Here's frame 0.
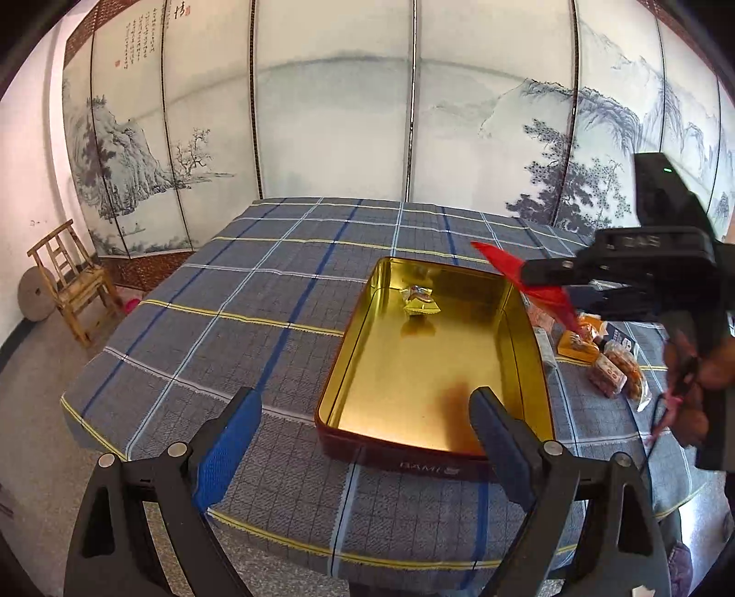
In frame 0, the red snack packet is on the right.
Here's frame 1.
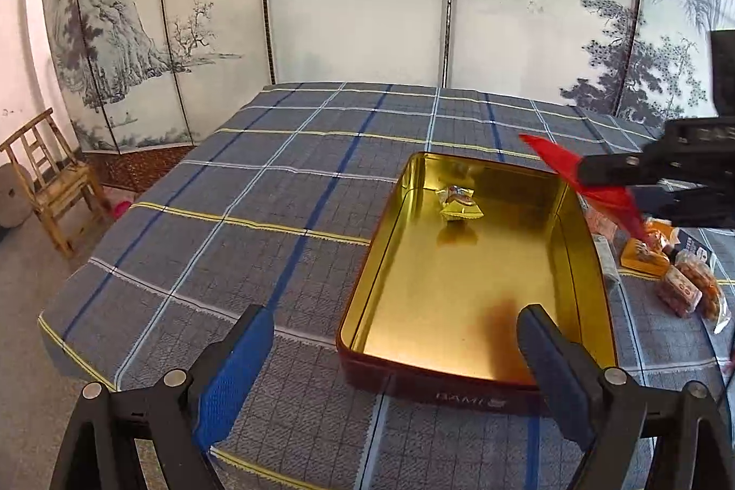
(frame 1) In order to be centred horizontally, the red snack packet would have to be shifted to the left.
